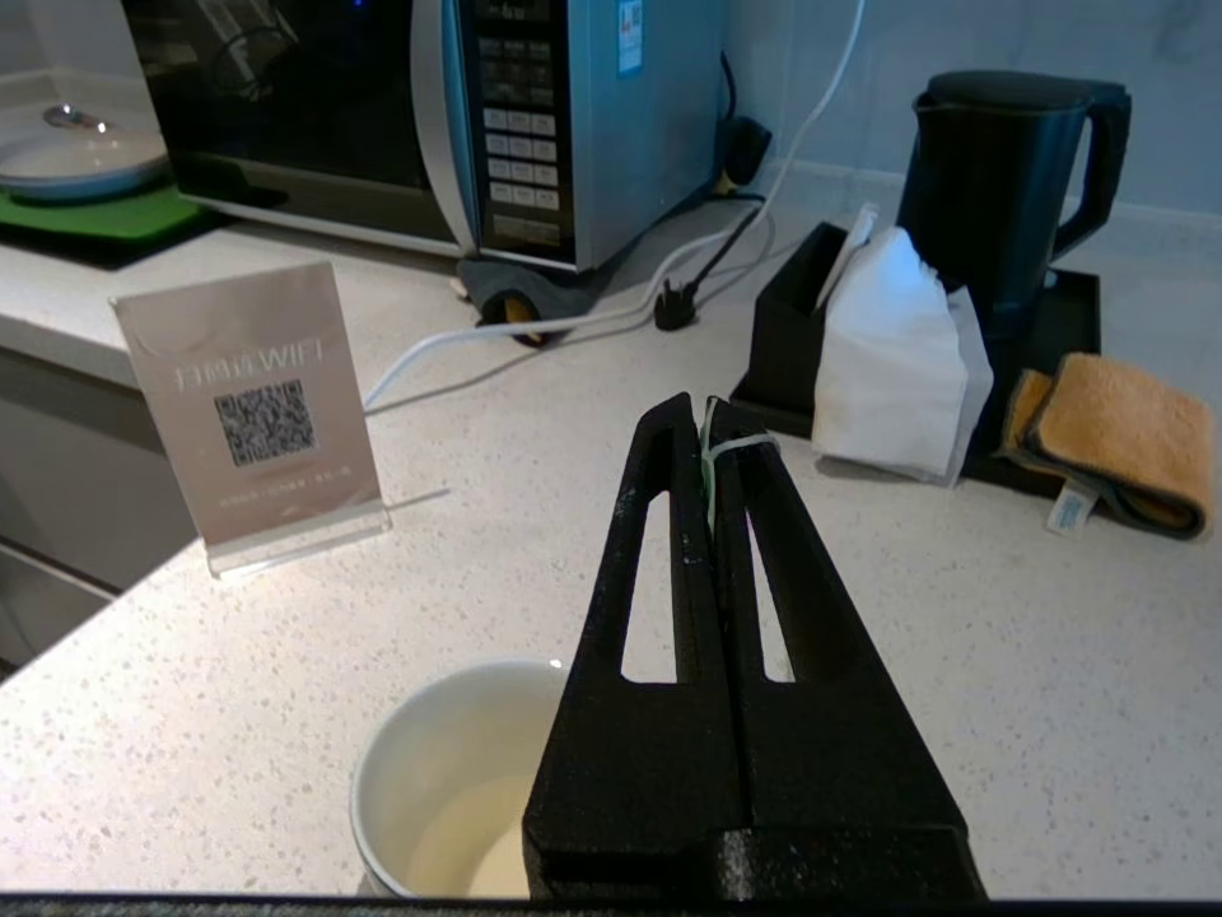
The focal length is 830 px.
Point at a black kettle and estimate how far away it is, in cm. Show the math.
Pixel: (1002, 119)
Opposite edges: (989, 337), (1027, 74)
Apparent size = √((1027 - 989)² + (337 - 74)²) = 266 px
True size ≈ 19.5 cm
Depth = focal length · true size / apparent size = 830 · 19.5 / 266 = 60.8 cm
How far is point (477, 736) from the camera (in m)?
0.286
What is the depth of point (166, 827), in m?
0.333
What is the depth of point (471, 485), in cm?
51.8
